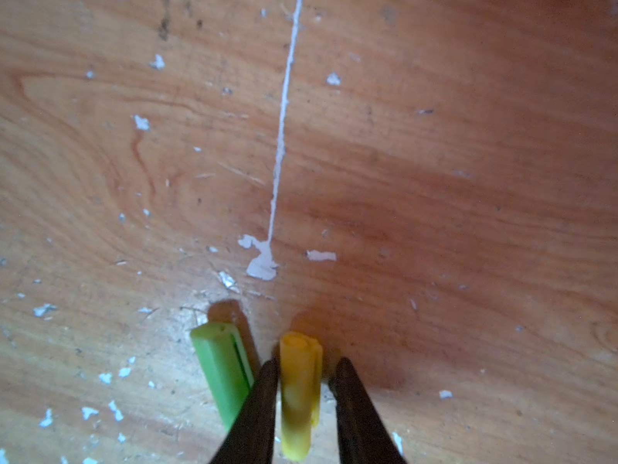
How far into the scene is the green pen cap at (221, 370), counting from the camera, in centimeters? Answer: 8.9
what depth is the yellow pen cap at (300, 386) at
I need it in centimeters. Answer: 8.9
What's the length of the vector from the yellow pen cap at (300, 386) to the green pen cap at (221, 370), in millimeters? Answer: 27
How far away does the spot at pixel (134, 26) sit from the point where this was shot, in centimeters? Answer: 7.8
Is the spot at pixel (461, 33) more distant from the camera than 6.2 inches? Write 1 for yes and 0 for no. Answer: 0
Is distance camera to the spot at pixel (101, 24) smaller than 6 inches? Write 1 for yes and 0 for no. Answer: 1
